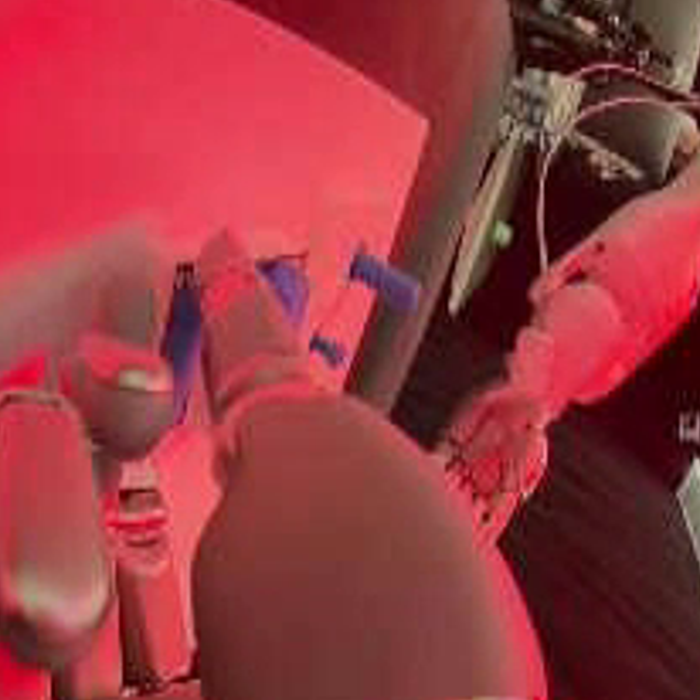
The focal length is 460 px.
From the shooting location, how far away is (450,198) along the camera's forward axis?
0.566 metres

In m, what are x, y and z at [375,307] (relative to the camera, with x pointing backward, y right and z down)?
(-0.429, 0.024, -0.031)

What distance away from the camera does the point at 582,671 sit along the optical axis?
49.32 inches

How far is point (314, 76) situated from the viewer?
7.47 inches

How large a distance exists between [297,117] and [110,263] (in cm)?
10.1

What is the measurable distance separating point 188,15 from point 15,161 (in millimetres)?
63

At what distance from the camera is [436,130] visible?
1.321 ft

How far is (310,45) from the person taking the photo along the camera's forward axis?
181mm

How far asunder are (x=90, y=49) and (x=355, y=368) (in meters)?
0.372

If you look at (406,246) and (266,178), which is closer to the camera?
(266,178)

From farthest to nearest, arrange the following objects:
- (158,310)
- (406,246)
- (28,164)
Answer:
1. (406,246)
2. (158,310)
3. (28,164)

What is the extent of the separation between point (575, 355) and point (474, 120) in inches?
9.84

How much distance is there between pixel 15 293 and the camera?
9.3 centimetres

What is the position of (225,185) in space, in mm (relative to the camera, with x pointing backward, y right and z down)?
(-161, -43, -49)

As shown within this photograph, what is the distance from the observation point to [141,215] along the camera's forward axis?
127mm

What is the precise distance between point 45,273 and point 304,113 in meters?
0.128

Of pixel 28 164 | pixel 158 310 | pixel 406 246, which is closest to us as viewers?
pixel 28 164

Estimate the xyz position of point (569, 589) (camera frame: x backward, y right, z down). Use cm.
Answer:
(-151.2, 82.0, 63.1)

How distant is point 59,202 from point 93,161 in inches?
0.52

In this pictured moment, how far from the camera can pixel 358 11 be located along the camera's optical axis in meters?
0.206

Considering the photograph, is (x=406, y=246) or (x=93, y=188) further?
(x=406, y=246)

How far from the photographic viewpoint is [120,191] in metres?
0.116
